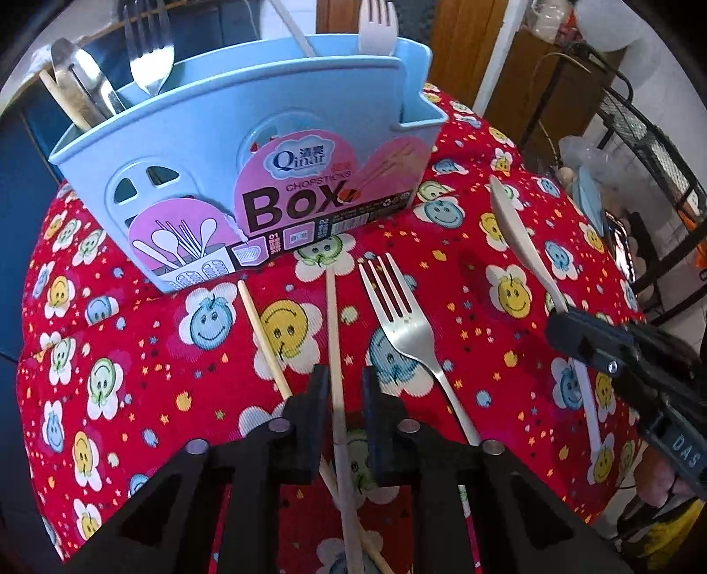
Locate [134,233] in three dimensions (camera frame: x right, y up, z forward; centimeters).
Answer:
(-9.4, 3.0, 9.0)

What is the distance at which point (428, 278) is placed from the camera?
148 millimetres

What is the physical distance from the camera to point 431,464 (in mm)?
62

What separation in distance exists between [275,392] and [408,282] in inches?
3.49

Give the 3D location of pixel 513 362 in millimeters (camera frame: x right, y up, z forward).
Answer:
(94, -34, 132)

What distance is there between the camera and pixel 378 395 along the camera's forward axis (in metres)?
0.098

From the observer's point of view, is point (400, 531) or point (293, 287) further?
point (293, 287)

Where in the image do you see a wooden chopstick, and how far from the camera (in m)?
(333,336), 0.129 m

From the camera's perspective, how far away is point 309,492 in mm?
102

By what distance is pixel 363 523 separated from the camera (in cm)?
9.5

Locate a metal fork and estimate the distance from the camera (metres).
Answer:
(406,327), 0.135 metres

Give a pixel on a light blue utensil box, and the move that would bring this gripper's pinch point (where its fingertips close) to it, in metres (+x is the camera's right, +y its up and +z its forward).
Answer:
(248, 132), offset (-0.036, 0.097, -0.050)

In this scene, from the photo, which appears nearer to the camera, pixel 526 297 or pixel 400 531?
pixel 400 531

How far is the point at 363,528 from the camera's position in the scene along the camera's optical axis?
0.094 meters

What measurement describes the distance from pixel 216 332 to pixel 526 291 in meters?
0.188

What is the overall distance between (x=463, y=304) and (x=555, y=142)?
2.559ft

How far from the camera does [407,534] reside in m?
0.092

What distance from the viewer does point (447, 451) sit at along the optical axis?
6.6 centimetres

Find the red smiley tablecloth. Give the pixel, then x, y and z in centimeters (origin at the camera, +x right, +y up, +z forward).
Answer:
[132, 353], at (-12.3, -2.9, 11.9)

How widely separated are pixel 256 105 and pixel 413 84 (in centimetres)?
11.5
